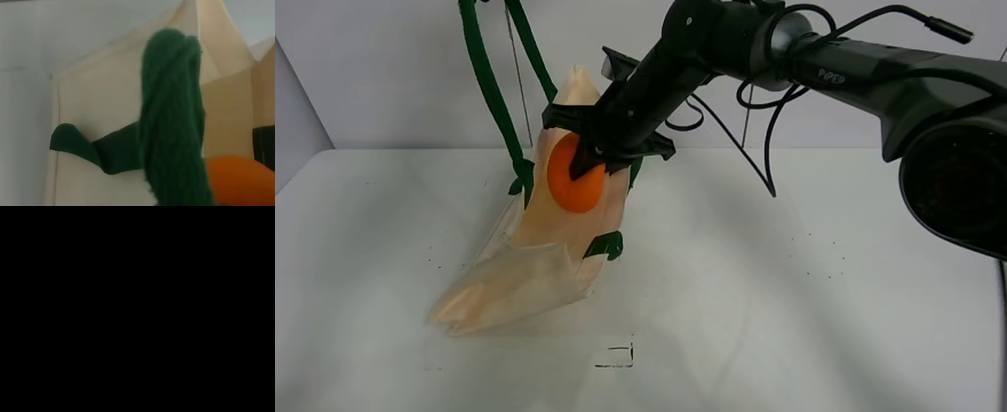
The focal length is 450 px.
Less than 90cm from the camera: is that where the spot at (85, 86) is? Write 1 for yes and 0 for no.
1

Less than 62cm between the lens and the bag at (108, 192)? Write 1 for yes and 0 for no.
1

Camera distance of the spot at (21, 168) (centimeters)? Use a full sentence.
The distance between the lens and the spot at (21, 168) is 46.9cm.

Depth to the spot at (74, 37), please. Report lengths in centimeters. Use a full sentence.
The spot at (74, 37) sits 50.9cm from the camera.

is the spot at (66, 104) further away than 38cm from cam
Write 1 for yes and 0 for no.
1

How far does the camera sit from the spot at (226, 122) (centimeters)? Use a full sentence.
From the viewpoint of this photo, the spot at (226, 122) is 46.8cm away.

